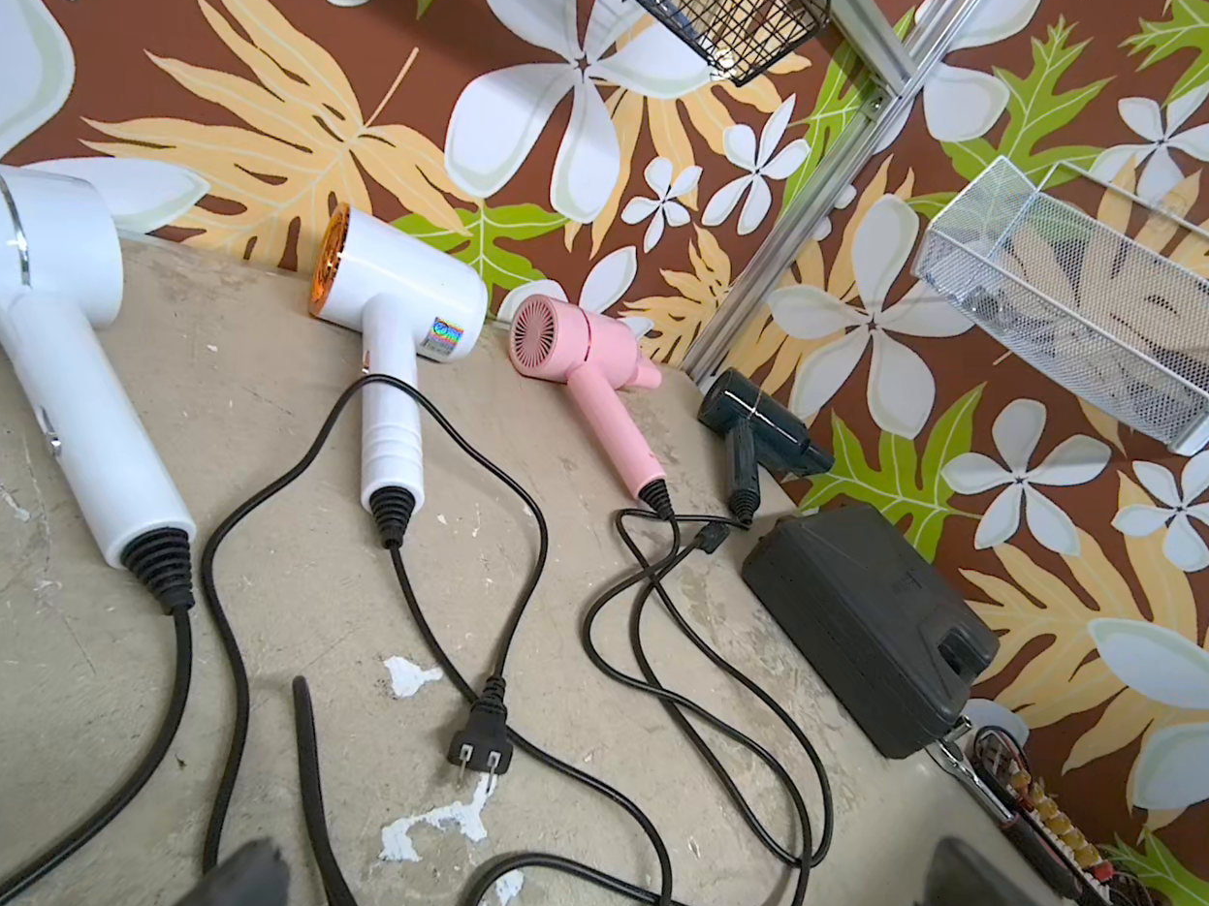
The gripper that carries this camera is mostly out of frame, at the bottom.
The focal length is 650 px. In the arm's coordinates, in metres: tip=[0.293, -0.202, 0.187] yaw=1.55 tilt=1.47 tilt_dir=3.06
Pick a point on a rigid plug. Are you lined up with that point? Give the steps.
Rigid plug: pixel (481, 740)
Where the gripper would land if it went straight down: below the picture
Gap right in the picture ~ 0.027 m
Gap up in the picture ~ 0.139 m
Picture right, in the arm's axes = (cos(yaw), sin(yaw)) = (cos(1.55), sin(1.55)) = (0.021, 1.000)
Picture up, in the arm's axes = (-sin(yaw), cos(yaw)) = (-1.000, 0.021)
Move = gap right * picture right + gap up * picture up = 0.027 * (0.021, 1.000) + 0.139 * (-1.000, 0.021) = (-0.138, 0.030) m
Goal = tip + move = (0.293, -0.202) + (-0.138, 0.030) = (0.155, -0.172) m
Distance to move = sqrt((-0.138)**2 + 0.030**2) = 0.141 m
Lined up (within 0.02 m)? 0.141 >= 0.02, so no
